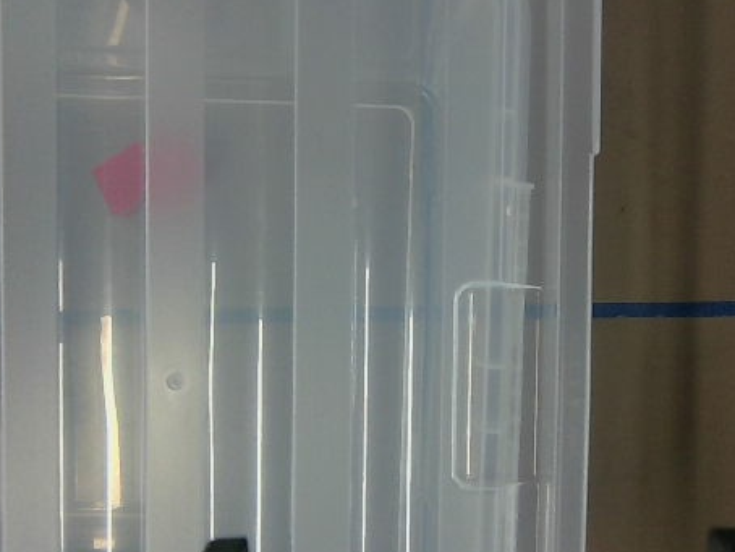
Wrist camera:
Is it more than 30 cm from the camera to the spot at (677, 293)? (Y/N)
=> Y.
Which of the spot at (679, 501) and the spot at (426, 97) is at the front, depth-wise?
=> The spot at (426, 97) is in front.
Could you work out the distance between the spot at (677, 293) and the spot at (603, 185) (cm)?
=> Roughly 8.6 cm.
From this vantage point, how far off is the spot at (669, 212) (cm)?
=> Around 47.9 cm.
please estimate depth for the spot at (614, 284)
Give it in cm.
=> 48.3 cm or so.
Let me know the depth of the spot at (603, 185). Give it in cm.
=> Around 48.1 cm.
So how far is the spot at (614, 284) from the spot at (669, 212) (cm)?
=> Roughly 5.8 cm in a straight line.
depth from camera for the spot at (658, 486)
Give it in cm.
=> Looks like 48.5 cm.
